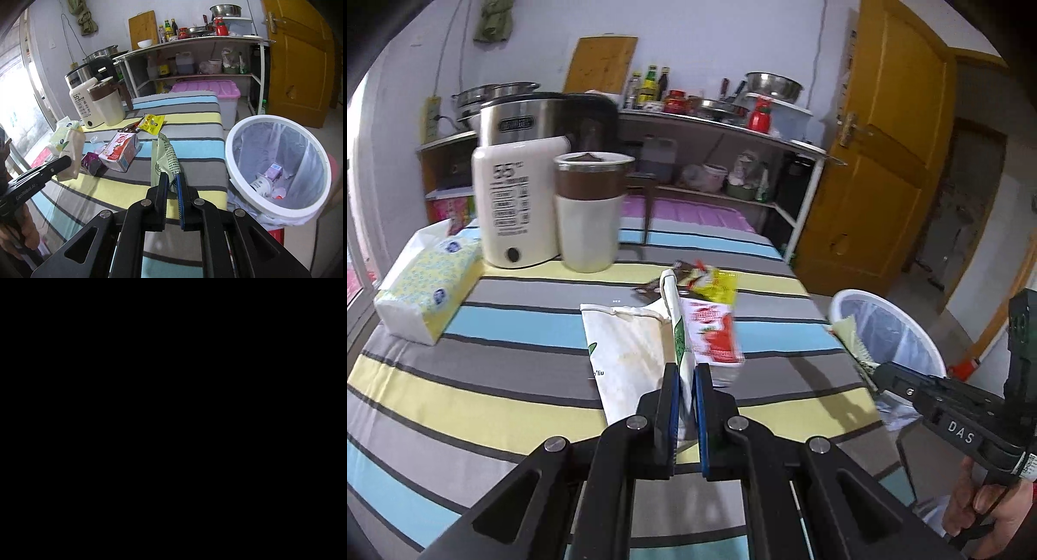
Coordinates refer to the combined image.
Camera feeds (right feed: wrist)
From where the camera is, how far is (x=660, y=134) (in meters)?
1.084

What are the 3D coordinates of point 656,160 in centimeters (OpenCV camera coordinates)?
(-14.7, -62.6, 106.2)

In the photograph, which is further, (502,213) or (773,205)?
(773,205)

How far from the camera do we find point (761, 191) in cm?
116.9

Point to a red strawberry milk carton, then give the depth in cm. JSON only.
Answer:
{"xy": [713, 336], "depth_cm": 21.5}

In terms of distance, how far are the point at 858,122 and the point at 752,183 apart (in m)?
0.615

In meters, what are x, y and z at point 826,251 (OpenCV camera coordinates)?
(0.703, -0.255, 1.214)

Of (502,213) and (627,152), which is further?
(627,152)

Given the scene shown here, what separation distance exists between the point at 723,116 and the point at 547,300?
916 millimetres

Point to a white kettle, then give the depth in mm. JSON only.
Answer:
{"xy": [514, 203], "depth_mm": 242}

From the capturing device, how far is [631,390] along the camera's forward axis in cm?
12.1

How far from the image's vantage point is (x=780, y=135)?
94.2 centimetres

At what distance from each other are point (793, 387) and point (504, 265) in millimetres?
365

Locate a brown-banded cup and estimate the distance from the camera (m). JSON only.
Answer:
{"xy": [591, 216], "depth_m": 0.261}

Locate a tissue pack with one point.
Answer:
(427, 293)

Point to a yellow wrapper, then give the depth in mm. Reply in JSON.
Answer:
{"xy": [719, 286], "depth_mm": 300}

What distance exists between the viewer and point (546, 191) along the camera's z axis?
258 mm

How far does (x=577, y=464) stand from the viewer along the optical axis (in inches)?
2.25

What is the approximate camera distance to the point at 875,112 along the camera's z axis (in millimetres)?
740

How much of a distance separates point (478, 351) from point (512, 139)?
0.749ft

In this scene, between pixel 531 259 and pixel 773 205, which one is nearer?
pixel 531 259

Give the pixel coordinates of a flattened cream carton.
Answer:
(628,344)

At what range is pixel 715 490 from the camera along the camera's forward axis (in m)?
0.144
